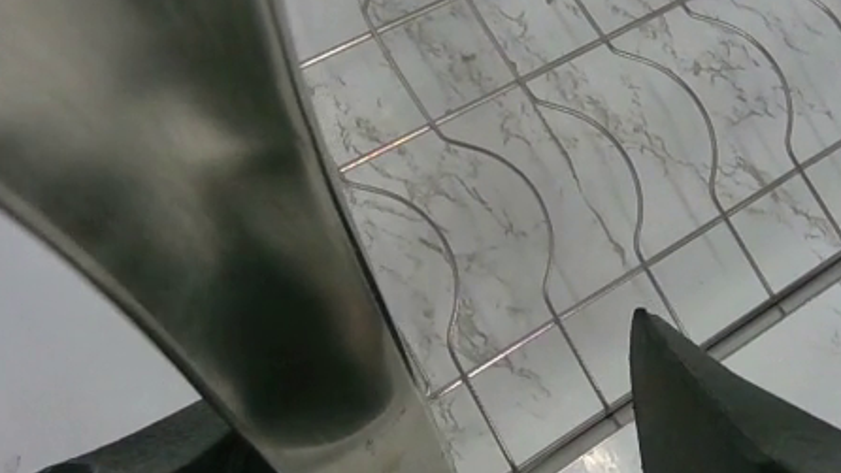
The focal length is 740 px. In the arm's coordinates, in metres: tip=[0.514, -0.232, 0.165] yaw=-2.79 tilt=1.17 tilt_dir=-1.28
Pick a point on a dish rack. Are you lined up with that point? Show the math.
Dish rack: at (662, 49)
Going straight down, the gripper lands at: (441, 394)
Offset right in the image ≈ 0.098 m
Offset up in the image ≈ 0.157 m
Image right, in the arm's axes = (cos(yaw), sin(yaw)) = (cos(-2.79), sin(-2.79)) = (-0.939, -0.344)
Image up, in the arm's axes = (-sin(yaw), cos(yaw)) = (0.344, -0.939)
Move = offset right × image right + offset up × image up = 0.098 × (-0.939, -0.344) + 0.157 × (0.344, -0.939) = (-0.038, -0.181) m
New position = tip + move = (0.514, -0.232) + (-0.038, -0.181) = (0.476, -0.413) m
Length of the move = √((-0.038)² + (-0.181)²) = 0.185 m
Lined up (within 0.02 m)? 0.185 ≥ 0.02, so no
